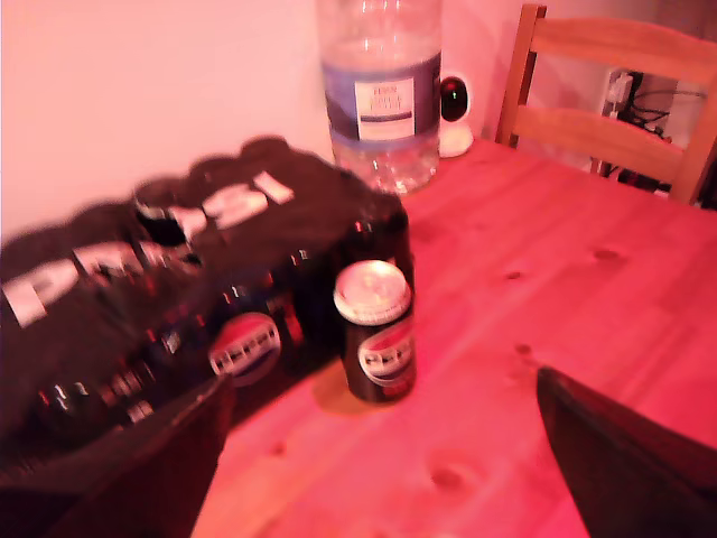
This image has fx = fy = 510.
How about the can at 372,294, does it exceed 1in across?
Yes.

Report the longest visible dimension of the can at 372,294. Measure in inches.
4.8in.

